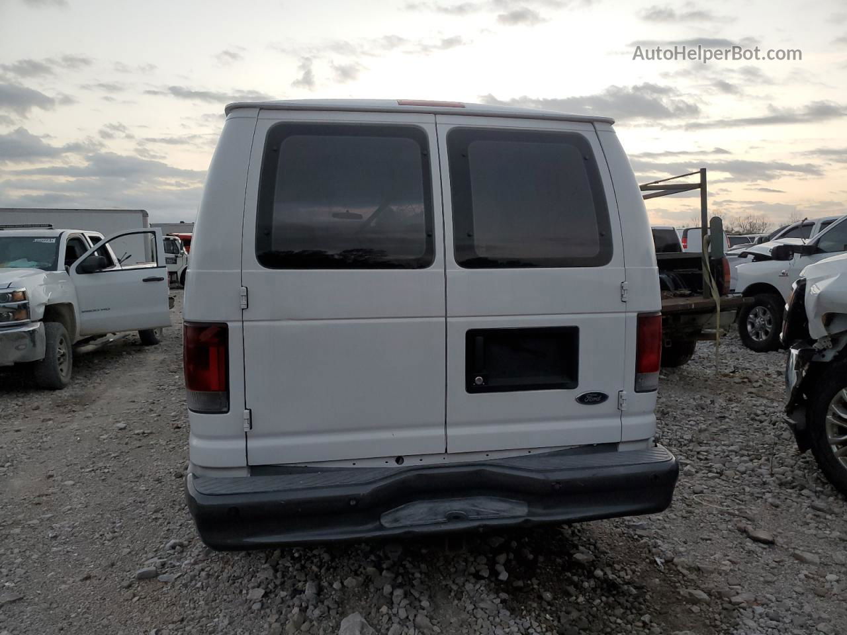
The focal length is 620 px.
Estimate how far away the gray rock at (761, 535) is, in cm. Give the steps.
Edge pixels: (747, 531), (775, 542)
Actual span ≈ 17.6 cm
Apparent span = √((775 - 747)² + (542 - 531)²) = 30 px
Distance from the camera = focal length × actual span / apparent span = 620 × 17.6 / 30 = 363.7 cm
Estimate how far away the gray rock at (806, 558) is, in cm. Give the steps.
Edge pixels: (792, 554), (819, 560)
Actual span ≈ 15.3 cm
Apparent span = √((819 - 792)² + (560 - 554)²) = 28 px
Distance from the camera = focal length × actual span / apparent span = 620 × 15.3 / 28 = 338.8 cm
